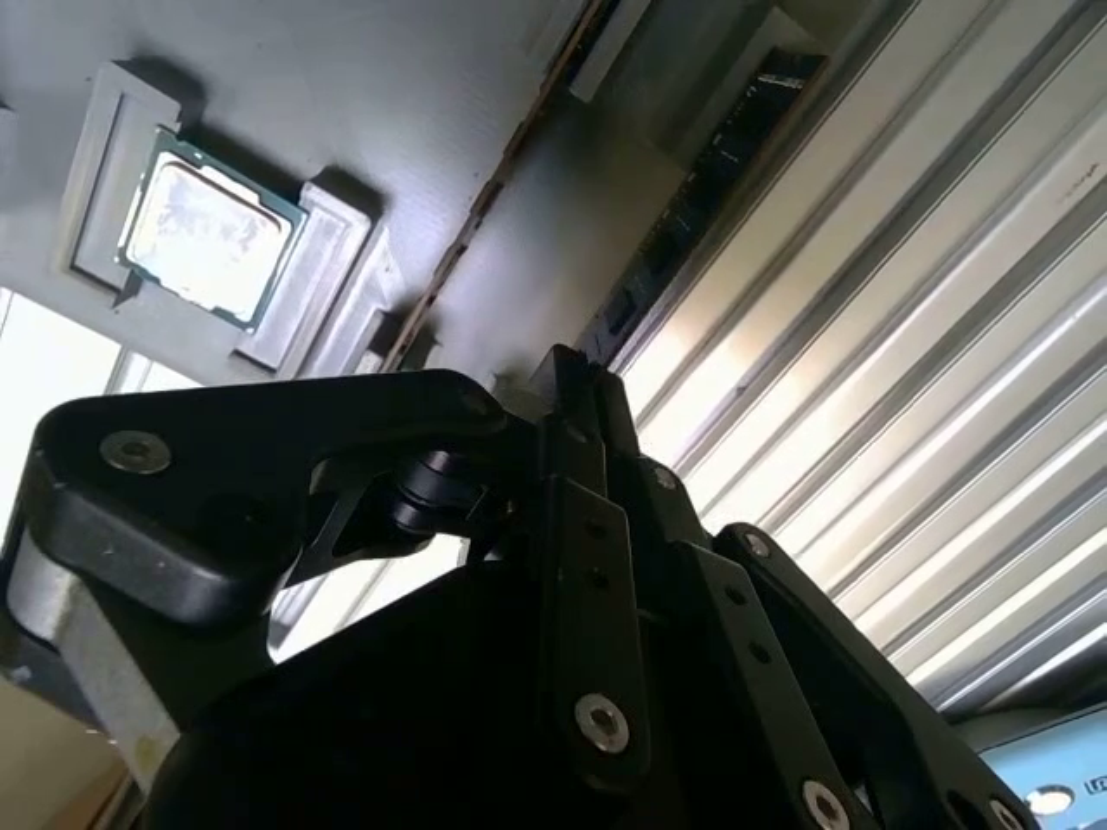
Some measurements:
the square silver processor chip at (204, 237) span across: 3.4 cm
